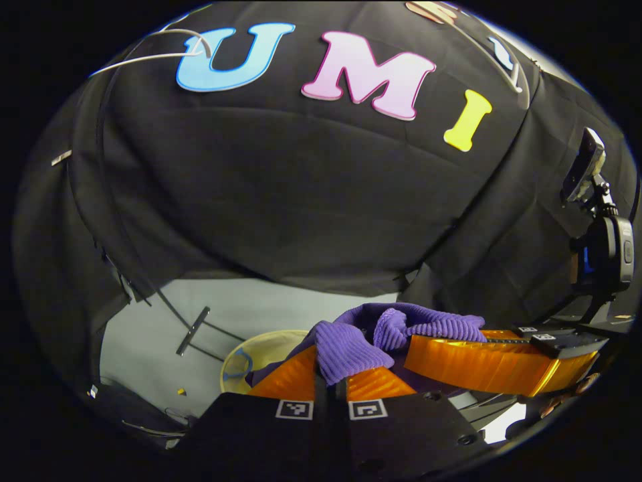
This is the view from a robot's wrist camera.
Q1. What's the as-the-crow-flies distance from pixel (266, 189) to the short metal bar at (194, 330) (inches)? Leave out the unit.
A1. 29.6

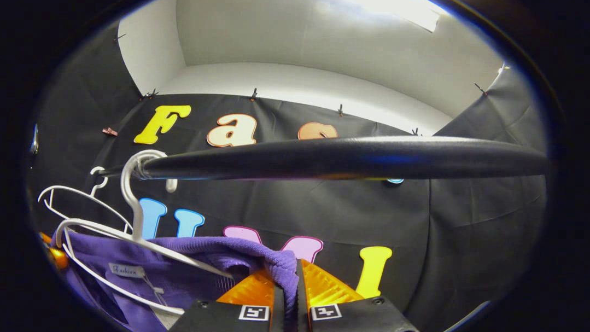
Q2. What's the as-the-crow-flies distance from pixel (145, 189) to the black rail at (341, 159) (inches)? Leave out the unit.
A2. 32.0

